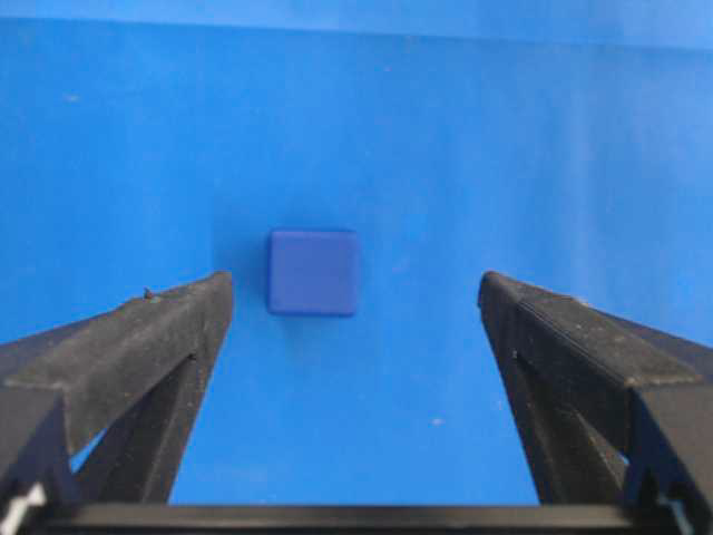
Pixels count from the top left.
The camera sees the blue block seen at (312,272) at a depth of 298 mm.
When the surface at (535,376) and the surface at (419,486) are compared by distance to the camera, the closer is the surface at (535,376).
Comparing the surface at (156,334) and the surface at (292,112), the more distant object is the surface at (292,112).
